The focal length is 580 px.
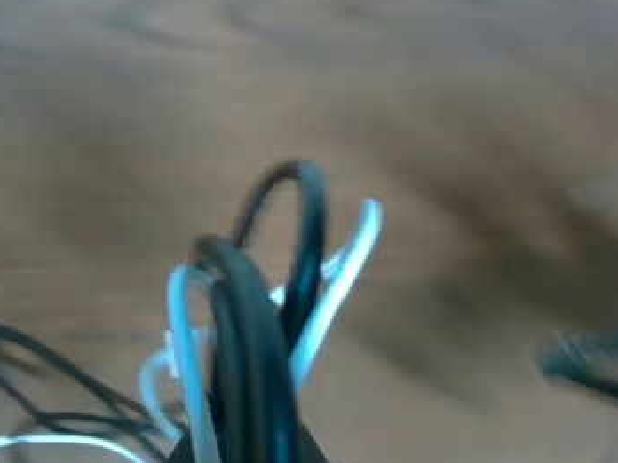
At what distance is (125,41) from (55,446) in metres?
0.290

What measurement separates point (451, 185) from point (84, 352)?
1.017ft

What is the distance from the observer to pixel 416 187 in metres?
0.470

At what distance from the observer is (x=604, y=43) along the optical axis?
608 mm

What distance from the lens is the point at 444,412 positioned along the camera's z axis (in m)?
0.411

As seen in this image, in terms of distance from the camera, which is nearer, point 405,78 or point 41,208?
point 41,208

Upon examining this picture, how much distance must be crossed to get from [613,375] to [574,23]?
16.54 inches

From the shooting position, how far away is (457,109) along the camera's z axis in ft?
1.683

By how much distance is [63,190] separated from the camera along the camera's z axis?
1.222ft

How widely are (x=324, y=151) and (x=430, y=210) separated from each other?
96 millimetres

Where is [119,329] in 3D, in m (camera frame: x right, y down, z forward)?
(-0.120, 0.062, 0.354)

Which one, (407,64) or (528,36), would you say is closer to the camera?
(407,64)

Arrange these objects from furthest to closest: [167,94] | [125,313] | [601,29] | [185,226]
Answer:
[601,29], [167,94], [185,226], [125,313]

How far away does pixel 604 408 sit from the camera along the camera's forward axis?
0.457 m

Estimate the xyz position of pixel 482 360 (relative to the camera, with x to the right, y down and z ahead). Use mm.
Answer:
(126, 96, 435)

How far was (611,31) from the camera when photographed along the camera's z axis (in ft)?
2.027

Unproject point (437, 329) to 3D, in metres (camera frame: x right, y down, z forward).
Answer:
(0.093, 0.072, 0.432)

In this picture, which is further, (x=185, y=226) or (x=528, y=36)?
(x=528, y=36)

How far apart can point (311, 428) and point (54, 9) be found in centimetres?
35.4

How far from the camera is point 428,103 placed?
0.505 metres

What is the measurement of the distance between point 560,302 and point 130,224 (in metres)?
0.339

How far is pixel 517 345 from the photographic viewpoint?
17.71 inches

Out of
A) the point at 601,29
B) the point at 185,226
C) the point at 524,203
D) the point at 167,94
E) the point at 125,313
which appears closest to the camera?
the point at 125,313
